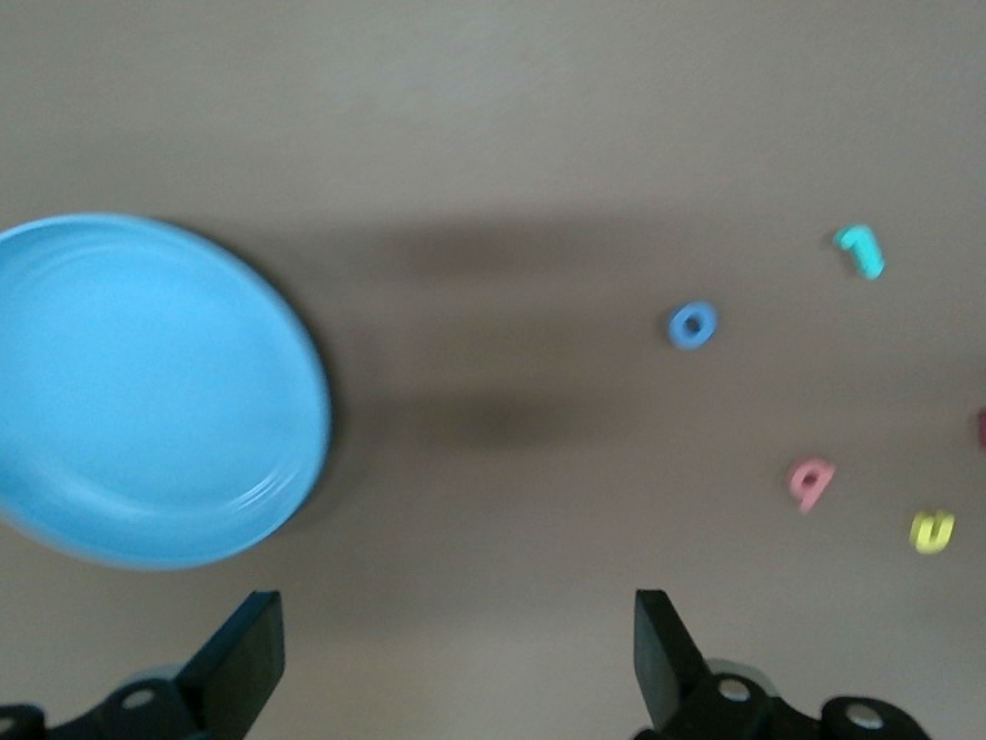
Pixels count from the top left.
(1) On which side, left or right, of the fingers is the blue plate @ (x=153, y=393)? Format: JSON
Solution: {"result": "left"}
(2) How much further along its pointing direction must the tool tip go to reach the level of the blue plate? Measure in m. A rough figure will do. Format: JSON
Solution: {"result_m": 0.17}
